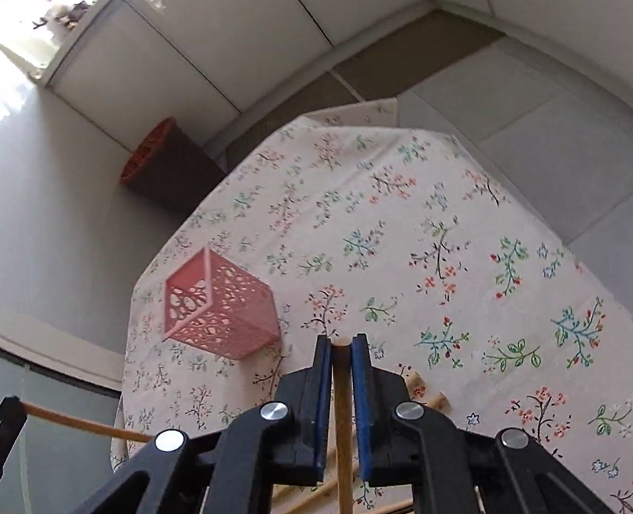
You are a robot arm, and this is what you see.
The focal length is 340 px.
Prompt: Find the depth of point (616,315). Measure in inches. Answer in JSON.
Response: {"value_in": 6.8}

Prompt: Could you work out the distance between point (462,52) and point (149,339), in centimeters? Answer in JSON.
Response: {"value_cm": 104.9}

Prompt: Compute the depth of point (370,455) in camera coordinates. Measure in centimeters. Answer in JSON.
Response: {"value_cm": 6.7}

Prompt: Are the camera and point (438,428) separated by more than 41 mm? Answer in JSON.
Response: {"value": true}

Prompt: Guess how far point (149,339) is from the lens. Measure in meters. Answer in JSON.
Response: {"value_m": 0.493}

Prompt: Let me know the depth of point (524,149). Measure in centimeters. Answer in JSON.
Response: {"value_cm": 55.6}

